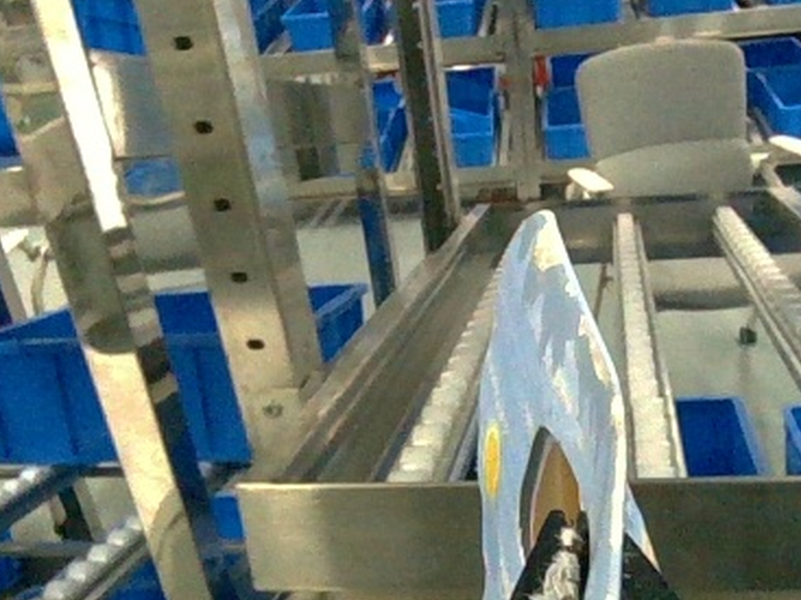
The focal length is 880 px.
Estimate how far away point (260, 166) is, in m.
0.580
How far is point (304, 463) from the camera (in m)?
0.551
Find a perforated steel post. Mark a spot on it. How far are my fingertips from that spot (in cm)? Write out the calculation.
Where the fingertips would meet: at (577, 543), depth ≈ 10.0 cm
Perforated steel post: at (212, 238), depth ≈ 59.0 cm
Forward = object depth - fingertip depth = 59.0 - 10.0 = 49.0 cm
Right of the fingertips ≈ -20.2 cm
Down from the fingertips ≈ -9.4 cm
Total distance = √(forward² + right² + down²) = √(49.0² + (-20.2)² + (-9.4)²) = 53.8 cm
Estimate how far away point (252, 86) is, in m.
0.568
